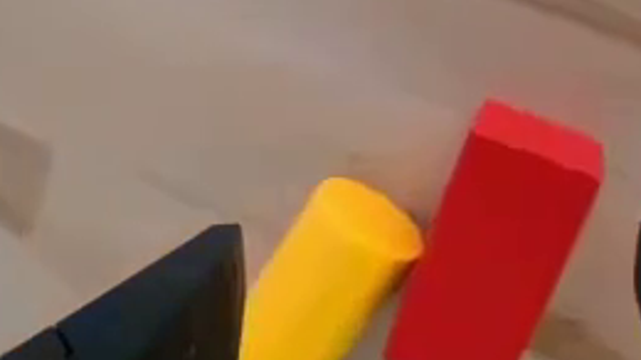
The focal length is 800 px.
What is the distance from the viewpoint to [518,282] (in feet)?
0.569

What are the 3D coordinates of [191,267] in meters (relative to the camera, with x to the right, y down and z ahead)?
(-0.014, 0.010, 0.093)

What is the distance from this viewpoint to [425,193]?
0.666 feet

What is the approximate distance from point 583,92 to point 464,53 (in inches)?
1.15

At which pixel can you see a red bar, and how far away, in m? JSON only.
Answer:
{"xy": [494, 252], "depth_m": 0.172}

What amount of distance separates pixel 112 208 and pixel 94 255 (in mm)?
17

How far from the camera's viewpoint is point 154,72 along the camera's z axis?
21.6 centimetres

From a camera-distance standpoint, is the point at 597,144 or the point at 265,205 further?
the point at 265,205

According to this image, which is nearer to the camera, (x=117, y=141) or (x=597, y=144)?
(x=597, y=144)

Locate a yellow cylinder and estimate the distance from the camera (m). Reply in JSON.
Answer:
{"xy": [316, 299], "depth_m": 0.189}

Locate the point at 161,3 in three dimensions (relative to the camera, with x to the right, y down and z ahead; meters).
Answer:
(-0.041, -0.046, 0.209)

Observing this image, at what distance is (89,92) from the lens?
224mm

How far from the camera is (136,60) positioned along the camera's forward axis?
21.7 centimetres

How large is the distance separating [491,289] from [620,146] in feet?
0.153

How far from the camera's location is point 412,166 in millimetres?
202

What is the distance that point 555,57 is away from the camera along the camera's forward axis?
0.600 feet

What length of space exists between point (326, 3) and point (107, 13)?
0.201ft

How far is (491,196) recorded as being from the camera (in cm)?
16.8
